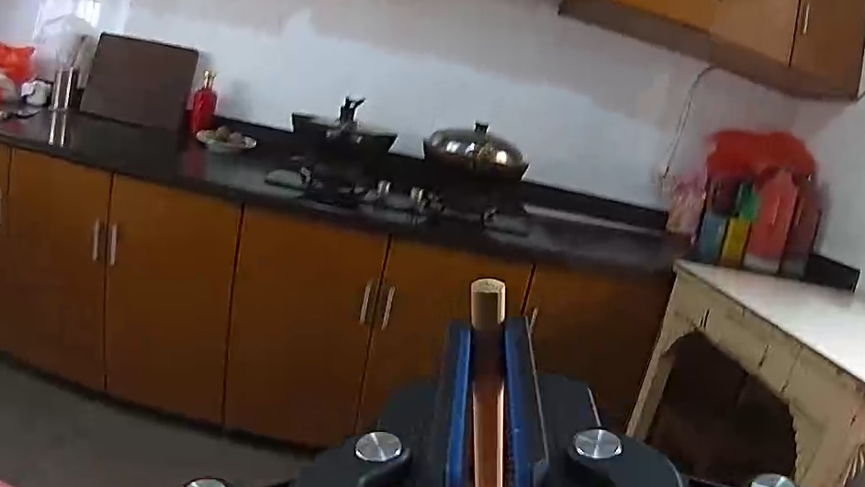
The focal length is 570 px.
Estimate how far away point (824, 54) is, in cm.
172.0
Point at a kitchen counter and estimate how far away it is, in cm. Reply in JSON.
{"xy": [217, 166], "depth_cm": 140.3}
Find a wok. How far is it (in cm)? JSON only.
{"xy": [478, 152], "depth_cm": 155.9}
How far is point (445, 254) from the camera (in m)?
1.391
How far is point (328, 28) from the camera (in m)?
1.779
